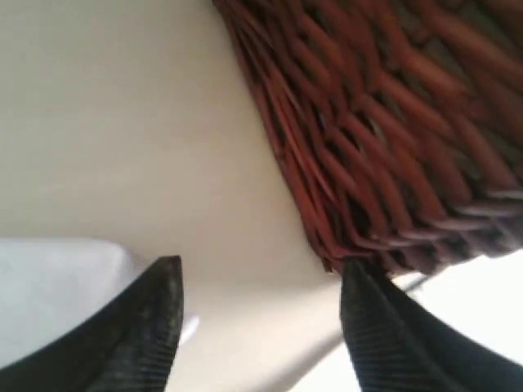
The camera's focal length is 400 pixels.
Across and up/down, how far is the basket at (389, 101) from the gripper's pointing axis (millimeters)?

To center the basket at (389, 101) on the tool axis, the gripper moves 38 millimeters right and 50 millimeters up.

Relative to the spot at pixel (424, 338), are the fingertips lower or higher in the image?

In the image, the fingertips appear higher than the spot at pixel (424, 338).

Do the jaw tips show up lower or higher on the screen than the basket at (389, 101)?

In the picture, the jaw tips appear lower than the basket at (389, 101).

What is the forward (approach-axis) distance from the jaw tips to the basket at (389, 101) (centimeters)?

The forward distance from the fingertips along the gripper's pointing direction to the basket at (389, 101) is 2.2 centimeters.

